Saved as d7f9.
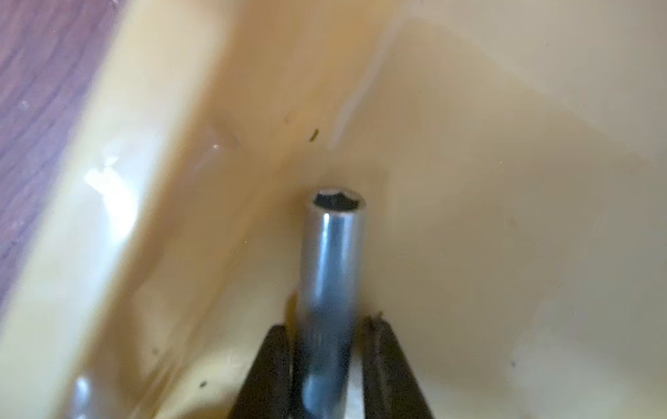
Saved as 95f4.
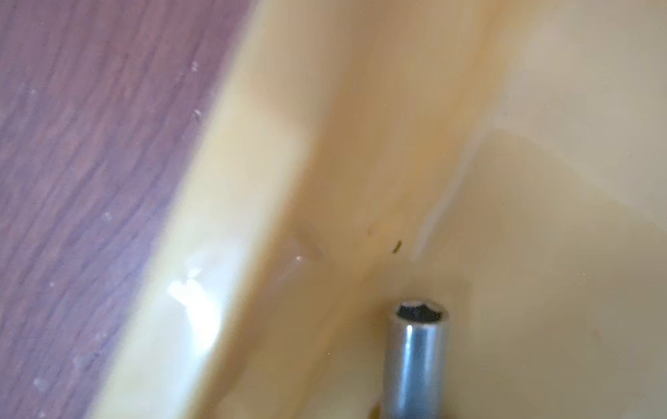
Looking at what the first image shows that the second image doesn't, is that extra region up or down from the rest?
down

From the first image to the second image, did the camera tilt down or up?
up

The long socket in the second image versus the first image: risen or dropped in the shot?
dropped

